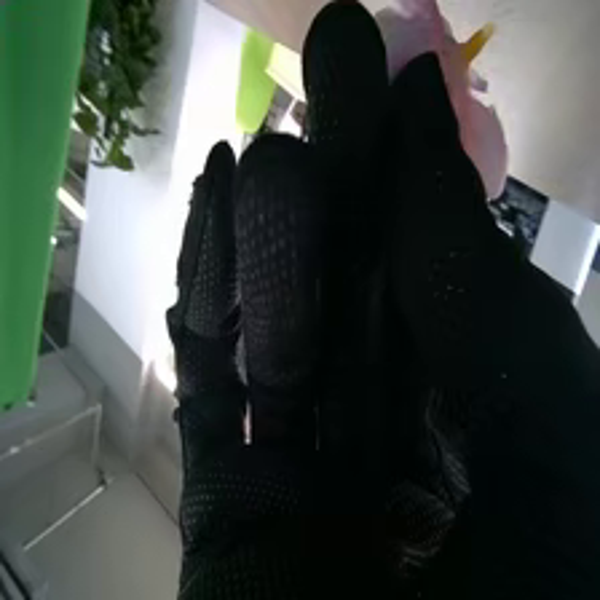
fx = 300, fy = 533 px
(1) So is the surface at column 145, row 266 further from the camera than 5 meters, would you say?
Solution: No
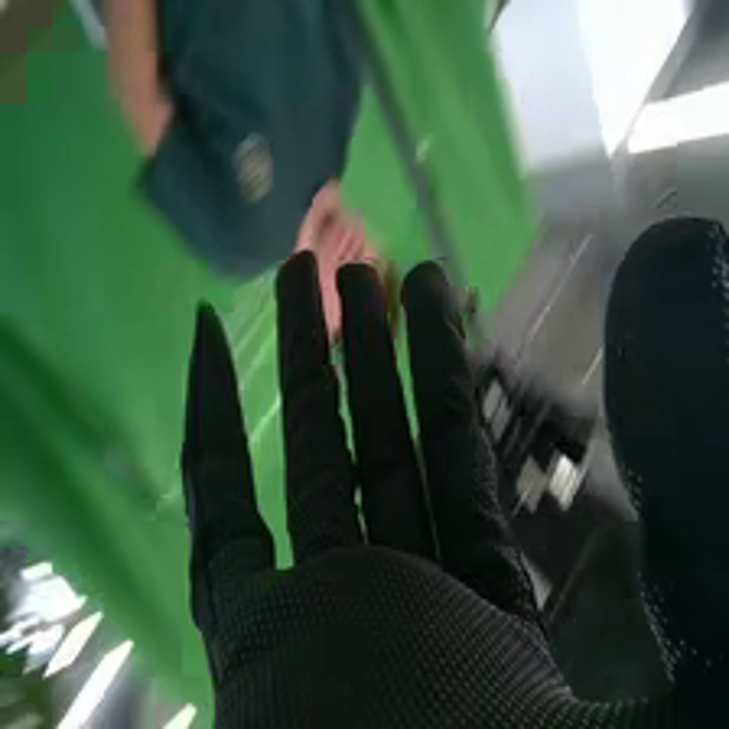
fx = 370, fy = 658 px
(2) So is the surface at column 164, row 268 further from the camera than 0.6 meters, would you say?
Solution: Yes
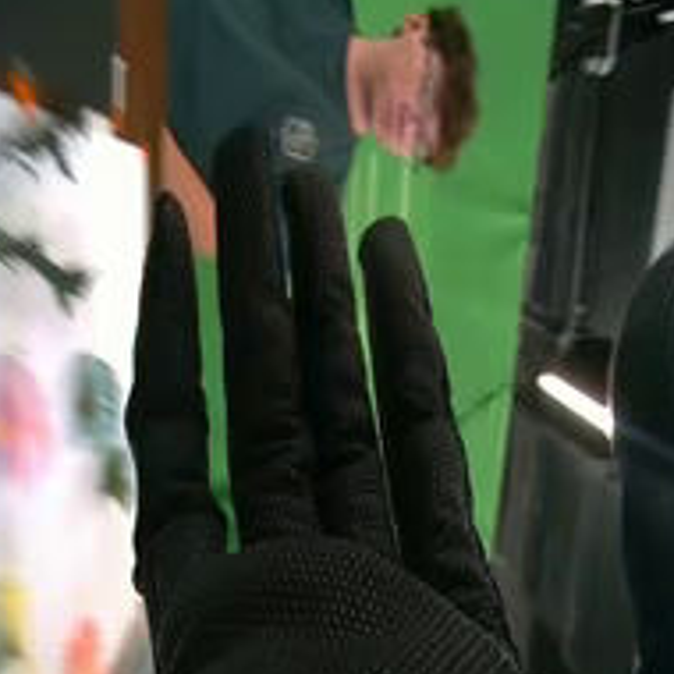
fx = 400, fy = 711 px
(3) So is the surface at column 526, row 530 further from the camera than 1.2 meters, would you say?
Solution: Yes
